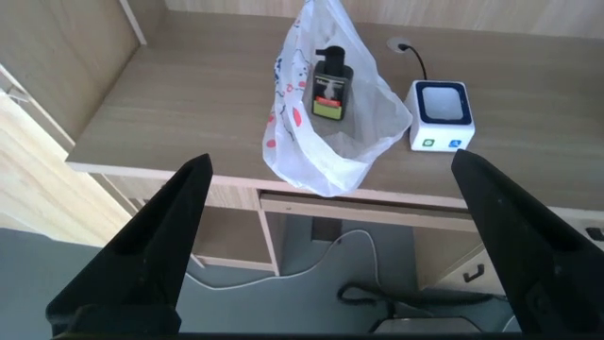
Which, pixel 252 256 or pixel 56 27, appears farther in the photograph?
pixel 252 256

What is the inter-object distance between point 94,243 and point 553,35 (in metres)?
1.383

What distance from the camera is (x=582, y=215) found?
0.465 m

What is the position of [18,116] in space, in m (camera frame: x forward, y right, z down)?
(0.486, -0.431, -0.094)

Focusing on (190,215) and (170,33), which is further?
(170,33)

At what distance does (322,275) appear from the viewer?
107.8 cm

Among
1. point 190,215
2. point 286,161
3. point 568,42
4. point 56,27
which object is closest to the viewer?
point 190,215

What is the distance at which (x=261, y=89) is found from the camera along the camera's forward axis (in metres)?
0.600

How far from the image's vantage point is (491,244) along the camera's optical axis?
0.104 m

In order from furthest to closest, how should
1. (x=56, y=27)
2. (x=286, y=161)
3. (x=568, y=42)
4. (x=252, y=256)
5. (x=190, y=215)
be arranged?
1. (x=252, y=256)
2. (x=568, y=42)
3. (x=56, y=27)
4. (x=286, y=161)
5. (x=190, y=215)

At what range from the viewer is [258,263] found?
100.2cm

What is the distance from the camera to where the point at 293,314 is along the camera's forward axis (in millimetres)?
1011

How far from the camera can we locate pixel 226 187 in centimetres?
54.7

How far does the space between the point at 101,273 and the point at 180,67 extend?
64.1cm

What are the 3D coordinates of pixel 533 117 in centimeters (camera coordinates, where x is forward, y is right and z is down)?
(56.4, 42.3, -10.8)

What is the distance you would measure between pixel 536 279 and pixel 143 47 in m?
0.770

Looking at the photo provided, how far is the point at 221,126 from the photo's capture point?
1.795 feet

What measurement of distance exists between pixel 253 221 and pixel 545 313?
1.017 m

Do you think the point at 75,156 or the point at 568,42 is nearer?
the point at 75,156

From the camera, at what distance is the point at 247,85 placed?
0.607m

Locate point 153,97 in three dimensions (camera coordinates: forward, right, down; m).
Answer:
(0.587, -0.271, -0.148)

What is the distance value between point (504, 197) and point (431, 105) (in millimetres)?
446

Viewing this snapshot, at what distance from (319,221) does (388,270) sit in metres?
0.297
